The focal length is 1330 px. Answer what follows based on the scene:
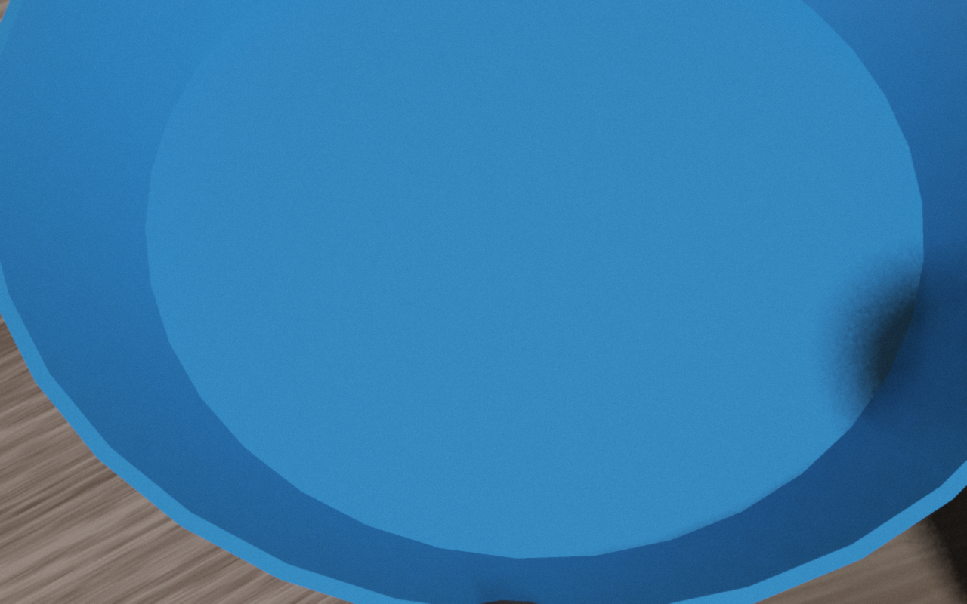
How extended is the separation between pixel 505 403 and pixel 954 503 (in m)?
0.099

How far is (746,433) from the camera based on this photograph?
288 mm

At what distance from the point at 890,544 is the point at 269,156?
0.169 meters

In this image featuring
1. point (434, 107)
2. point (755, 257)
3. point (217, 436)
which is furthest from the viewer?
point (434, 107)

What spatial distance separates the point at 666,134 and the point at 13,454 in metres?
0.170

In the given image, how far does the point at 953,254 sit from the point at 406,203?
0.127 meters

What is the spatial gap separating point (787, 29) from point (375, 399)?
14.7 cm

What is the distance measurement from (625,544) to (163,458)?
0.096 meters

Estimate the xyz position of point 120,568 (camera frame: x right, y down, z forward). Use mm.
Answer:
(-76, 56, 280)

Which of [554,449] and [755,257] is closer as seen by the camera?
[554,449]

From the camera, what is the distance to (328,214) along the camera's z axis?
12.48 inches

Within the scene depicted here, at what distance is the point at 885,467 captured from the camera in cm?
26.0

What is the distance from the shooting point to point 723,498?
0.281m

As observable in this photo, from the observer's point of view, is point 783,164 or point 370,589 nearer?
point 370,589

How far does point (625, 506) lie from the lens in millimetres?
280

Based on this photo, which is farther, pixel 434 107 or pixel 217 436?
pixel 434 107

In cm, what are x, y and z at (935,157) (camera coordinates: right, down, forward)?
(10.8, -3.4, 31.7)

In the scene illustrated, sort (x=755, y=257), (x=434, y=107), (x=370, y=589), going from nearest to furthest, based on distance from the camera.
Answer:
(x=370, y=589) → (x=755, y=257) → (x=434, y=107)

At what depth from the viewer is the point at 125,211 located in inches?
12.24

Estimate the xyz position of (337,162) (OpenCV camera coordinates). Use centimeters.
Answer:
(-3.6, -3.4, 32.4)

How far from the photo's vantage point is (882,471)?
10.20 inches

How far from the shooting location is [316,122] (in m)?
0.331

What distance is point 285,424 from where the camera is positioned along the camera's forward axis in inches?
11.42
